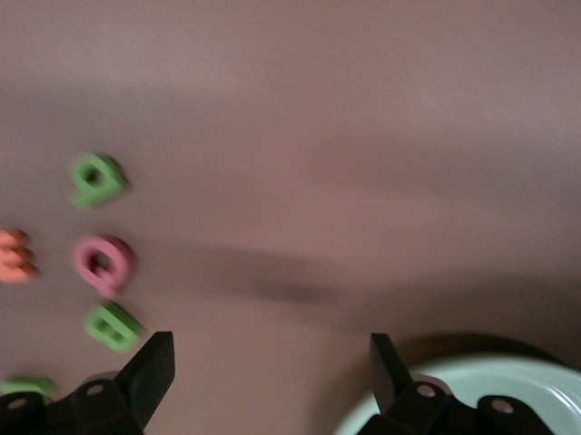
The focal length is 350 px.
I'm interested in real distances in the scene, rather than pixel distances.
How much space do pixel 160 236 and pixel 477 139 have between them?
0.188 meters

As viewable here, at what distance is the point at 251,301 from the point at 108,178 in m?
0.111

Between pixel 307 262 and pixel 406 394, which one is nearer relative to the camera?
pixel 406 394

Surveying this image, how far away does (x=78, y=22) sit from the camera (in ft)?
0.602

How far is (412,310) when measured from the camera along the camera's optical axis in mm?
215

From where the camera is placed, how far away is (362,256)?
208 mm

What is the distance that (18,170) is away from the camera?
0.210m

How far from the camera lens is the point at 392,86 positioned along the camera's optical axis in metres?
0.181

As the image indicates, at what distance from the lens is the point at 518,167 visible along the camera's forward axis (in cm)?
18.7

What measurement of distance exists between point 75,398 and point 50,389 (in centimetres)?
20.0

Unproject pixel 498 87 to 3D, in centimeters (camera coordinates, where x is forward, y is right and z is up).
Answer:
(17.7, 10.4, 6.8)

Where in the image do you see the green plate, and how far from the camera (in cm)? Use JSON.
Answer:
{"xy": [508, 385], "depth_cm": 21.7}

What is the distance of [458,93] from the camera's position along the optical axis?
179 mm

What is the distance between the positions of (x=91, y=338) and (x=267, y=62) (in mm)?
214

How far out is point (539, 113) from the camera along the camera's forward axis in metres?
0.179

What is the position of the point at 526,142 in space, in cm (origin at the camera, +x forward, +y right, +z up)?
(18.3, 12.3, 4.1)

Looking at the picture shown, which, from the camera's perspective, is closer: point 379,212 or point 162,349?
point 162,349

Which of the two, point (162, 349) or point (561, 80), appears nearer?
point (162, 349)
